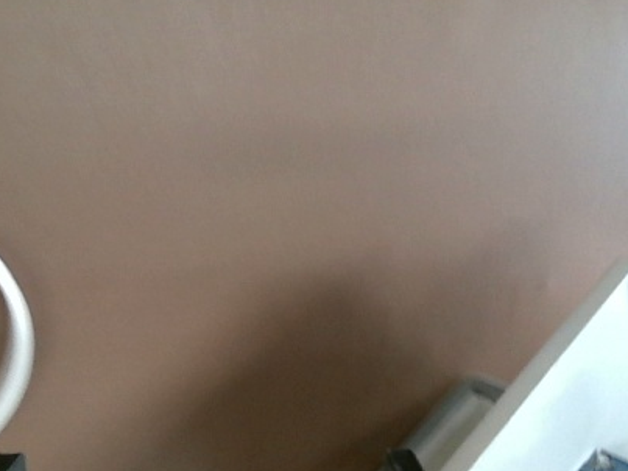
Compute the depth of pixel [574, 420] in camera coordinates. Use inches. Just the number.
16.8
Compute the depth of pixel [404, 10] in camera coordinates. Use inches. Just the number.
18.9
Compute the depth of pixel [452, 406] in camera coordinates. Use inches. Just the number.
23.1
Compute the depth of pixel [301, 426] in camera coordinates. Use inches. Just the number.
19.6
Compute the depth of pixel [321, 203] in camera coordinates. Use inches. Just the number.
18.4
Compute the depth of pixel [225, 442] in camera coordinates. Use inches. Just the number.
18.0
